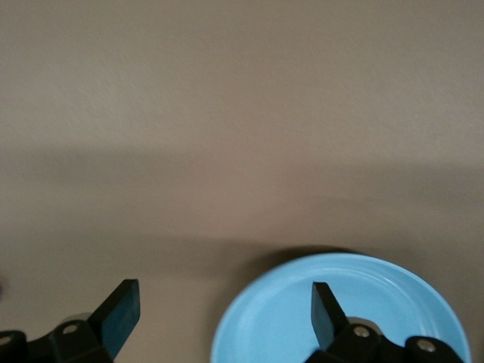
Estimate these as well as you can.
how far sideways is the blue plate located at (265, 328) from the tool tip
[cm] right 2.8
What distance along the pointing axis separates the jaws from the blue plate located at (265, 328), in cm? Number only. 7.7
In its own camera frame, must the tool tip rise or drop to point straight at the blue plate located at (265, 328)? down
